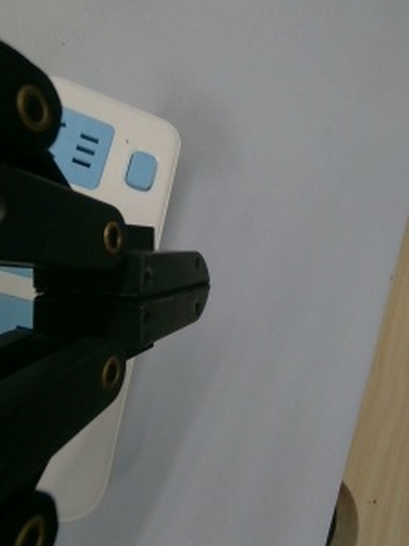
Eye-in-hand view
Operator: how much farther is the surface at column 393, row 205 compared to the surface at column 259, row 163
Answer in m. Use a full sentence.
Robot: The camera's distance to the surface at column 393, row 205 is greater than its distance to the surface at column 259, row 163 by 0.038 metres.
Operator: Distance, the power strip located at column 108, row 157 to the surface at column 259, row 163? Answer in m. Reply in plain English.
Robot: Straight-line distance, the power strip located at column 108, row 157 to the surface at column 259, row 163: 0.105 metres.
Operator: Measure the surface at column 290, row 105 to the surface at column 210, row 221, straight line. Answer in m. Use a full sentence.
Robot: The surface at column 290, row 105 and the surface at column 210, row 221 sit about 0.114 metres from each other.
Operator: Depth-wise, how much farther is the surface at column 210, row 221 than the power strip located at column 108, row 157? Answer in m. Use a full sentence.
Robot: From the camera, the surface at column 210, row 221 is more distant than the power strip located at column 108, row 157 by 0.046 metres.
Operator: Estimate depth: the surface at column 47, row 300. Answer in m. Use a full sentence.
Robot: The photo places the surface at column 47, row 300 at a depth of 0.078 metres.
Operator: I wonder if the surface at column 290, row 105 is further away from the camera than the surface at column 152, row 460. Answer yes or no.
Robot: yes
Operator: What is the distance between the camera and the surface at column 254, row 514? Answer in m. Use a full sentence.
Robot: The camera depth at the surface at column 254, row 514 is 0.187 metres.
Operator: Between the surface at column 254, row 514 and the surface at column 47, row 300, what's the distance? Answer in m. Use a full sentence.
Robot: Taking depth into account, the surface at column 254, row 514 and the surface at column 47, row 300 are 0.159 metres apart.
